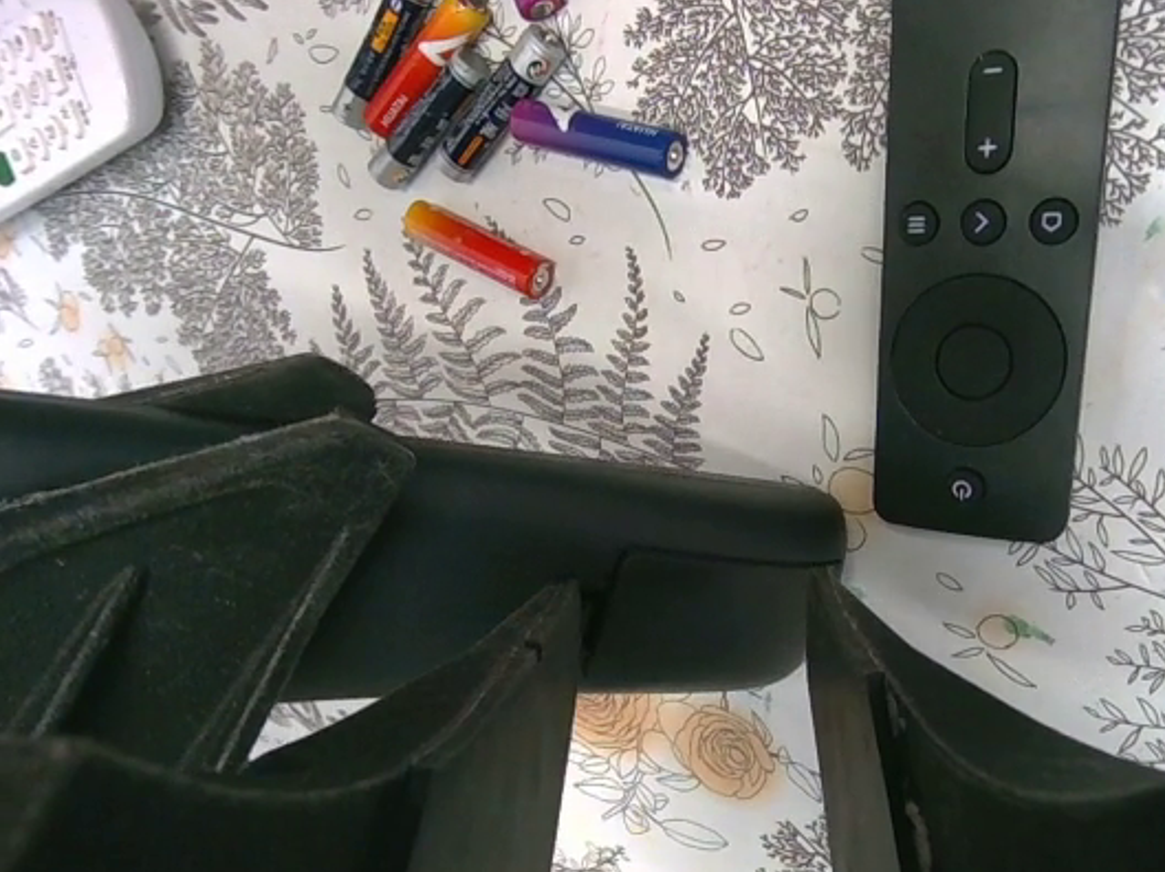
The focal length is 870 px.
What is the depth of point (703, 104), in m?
0.188
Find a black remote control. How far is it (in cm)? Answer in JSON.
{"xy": [1000, 34], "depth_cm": 14.7}
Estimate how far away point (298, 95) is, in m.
0.242
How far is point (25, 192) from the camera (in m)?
0.281
